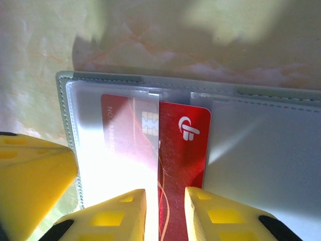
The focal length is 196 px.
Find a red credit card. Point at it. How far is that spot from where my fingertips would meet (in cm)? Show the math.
Where the fingertips would meet: pixel (165, 197), depth ≈ 9.3 cm
Red credit card: pixel (185, 145), depth ≈ 8.7 cm
Forward = object depth - fingertip depth = 8.7 - 9.3 = -0.6 cm
Right of the fingertips ≈ 0.9 cm
Down from the fingertips ≈ -2.5 cm
Straight-line distance = √(forward² + right² + down²) = √((-0.6)² + 0.9² + (-2.5)²) = 2.7 cm
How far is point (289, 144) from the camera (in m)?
0.07
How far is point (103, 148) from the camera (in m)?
0.12
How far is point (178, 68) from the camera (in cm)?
8.7
